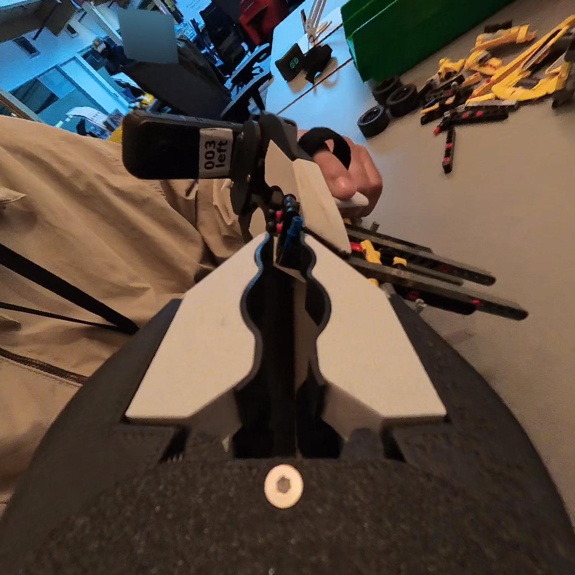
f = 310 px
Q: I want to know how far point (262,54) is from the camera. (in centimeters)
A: About 142.1 cm.
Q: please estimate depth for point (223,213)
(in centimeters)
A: Estimated at 40.2 cm.
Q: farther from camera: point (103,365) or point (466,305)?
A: That would be point (466,305).
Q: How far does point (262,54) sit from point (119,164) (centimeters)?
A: Somewhere around 142.1 cm.
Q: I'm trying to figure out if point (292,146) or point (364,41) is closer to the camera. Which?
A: Point (292,146) is closer.
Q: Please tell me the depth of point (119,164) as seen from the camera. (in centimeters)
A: The depth is 37.1 cm.
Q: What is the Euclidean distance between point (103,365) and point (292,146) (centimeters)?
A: Straight line: 15.0 cm.
